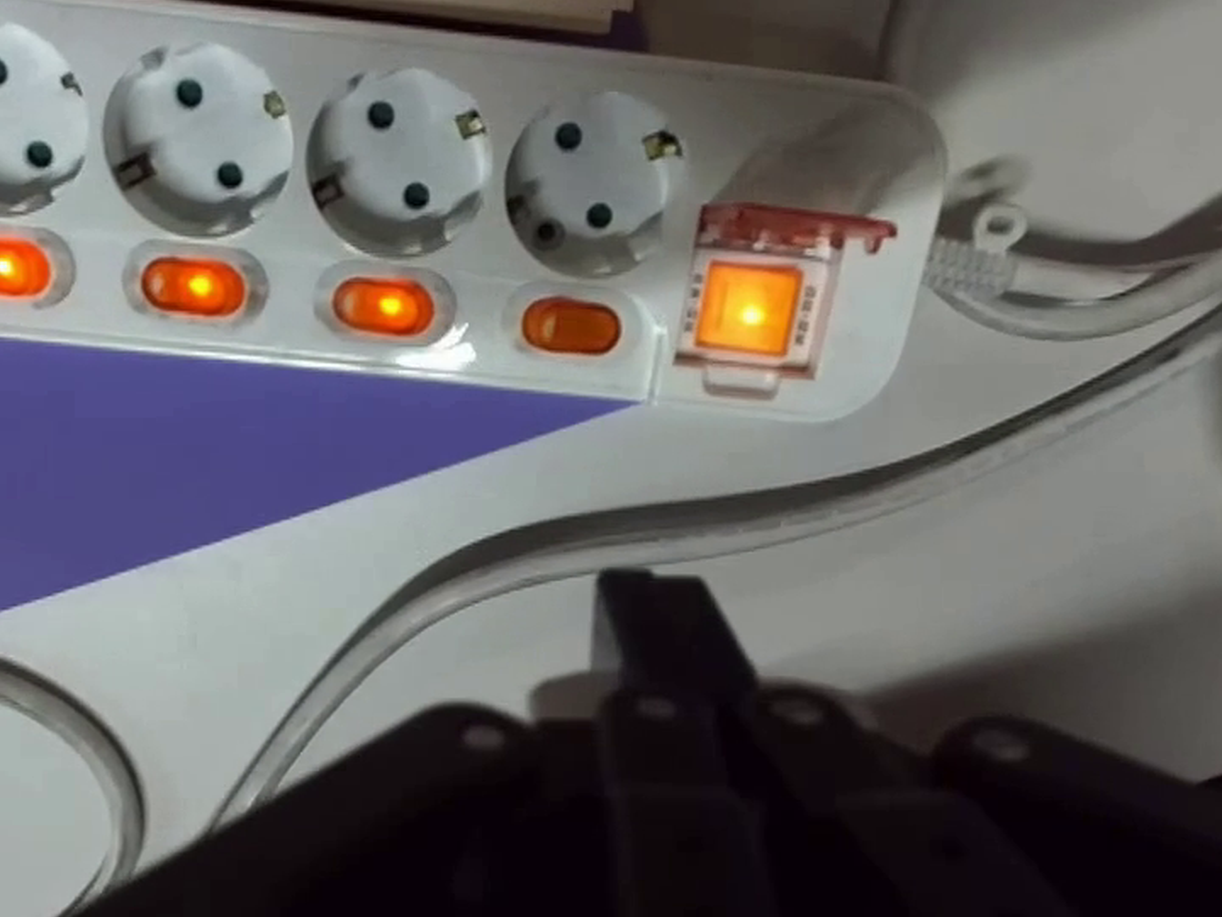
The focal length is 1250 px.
Find the real distance, not the image one, between the power strip at [170, 182] and the glowing main switch at [749, 308]. Use centimeters. Number only.
13.1
I'd like to know the width of the glowing main switch at [749, 308]. Use centimeters. Number only.
2.1
What distance separates the unlit switch at [571, 323] from the camera? Use centimeters. Number only.
27.8
